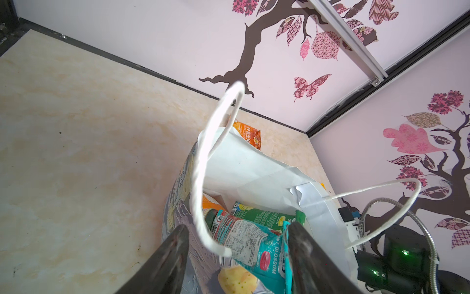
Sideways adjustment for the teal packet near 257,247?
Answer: Right by 0.026m
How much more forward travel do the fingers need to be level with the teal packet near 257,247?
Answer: Around 0.067m
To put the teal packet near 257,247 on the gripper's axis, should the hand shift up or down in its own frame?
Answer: Down
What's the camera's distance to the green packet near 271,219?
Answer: Around 0.275m
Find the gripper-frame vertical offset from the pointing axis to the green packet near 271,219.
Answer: Down by 0.147m
